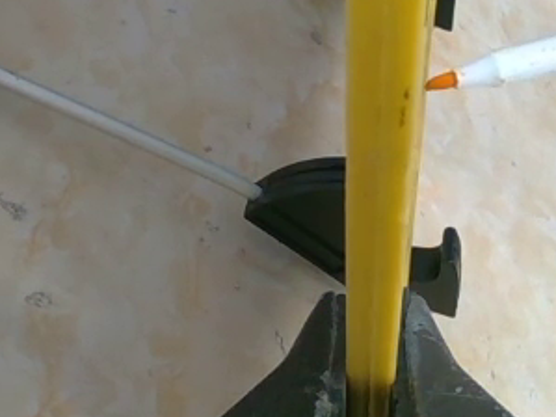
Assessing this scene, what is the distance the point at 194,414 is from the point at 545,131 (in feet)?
0.86

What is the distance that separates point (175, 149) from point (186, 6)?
67mm

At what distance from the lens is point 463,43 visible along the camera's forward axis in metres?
0.39

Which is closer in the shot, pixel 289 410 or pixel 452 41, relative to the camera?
pixel 289 410

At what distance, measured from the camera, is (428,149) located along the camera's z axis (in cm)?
32.5

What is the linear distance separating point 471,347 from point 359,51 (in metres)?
0.23

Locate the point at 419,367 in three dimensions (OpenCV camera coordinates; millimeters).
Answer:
(18, 20, 100)

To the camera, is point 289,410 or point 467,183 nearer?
point 289,410

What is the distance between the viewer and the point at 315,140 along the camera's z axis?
287 mm

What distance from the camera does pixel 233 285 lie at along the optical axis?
234mm

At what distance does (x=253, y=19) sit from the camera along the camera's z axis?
11.94 inches

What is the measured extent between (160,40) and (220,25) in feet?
0.10

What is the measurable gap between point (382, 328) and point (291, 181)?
146mm

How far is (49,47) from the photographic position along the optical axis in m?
0.24

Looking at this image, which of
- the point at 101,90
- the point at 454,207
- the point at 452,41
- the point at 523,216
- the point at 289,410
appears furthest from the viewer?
the point at 452,41

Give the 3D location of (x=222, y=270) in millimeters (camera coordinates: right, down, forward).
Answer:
(-15, 18, 234)

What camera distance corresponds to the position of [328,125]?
0.30 meters

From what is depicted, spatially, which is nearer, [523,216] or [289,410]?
[289,410]

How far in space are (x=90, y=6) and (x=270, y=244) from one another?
9.3 cm

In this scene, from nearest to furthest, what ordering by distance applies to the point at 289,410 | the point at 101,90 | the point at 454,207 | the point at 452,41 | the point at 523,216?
the point at 289,410 → the point at 101,90 → the point at 454,207 → the point at 523,216 → the point at 452,41

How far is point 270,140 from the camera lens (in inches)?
10.80

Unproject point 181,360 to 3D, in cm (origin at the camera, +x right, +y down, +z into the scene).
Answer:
(-2.4, 3.9, 21.2)

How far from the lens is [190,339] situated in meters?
0.22
